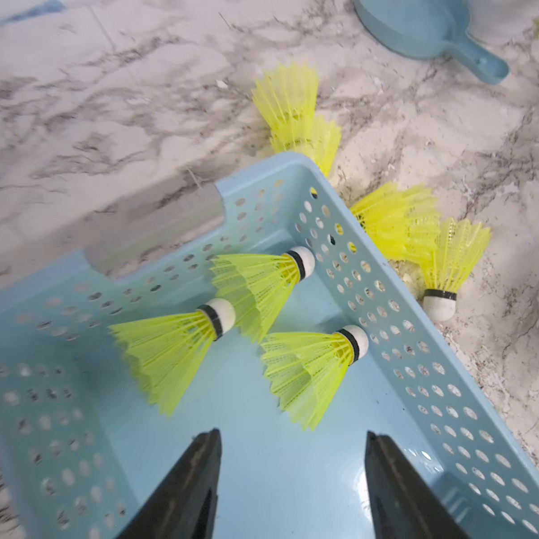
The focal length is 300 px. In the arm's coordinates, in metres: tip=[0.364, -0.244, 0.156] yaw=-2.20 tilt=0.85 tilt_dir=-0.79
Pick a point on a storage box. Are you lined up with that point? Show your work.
Storage box: pixel (41, 410)
Spot straight below the gripper: (258, 419)
Gap right in the image ≈ -0.119 m
Gap up in the image ≈ 0.007 m
Image right, in the arm's axes = (cos(yaw), sin(yaw)) = (cos(-2.20), sin(-2.20)) = (-0.589, -0.808)
Image up, in the arm's axes = (-sin(yaw), cos(yaw)) = (0.808, -0.589)
Move = gap right × image right + gap up × image up = -0.119 × (-0.589, -0.808) + 0.007 × (0.808, -0.589) = (0.076, 0.092) m
Target = tip + move = (0.364, -0.244) + (0.076, 0.092) = (0.440, -0.152) m
Distance to move = √(0.076² + 0.092²) = 0.119 m
Lined up (within 0.02 m)? 0.119 ≥ 0.02, so no
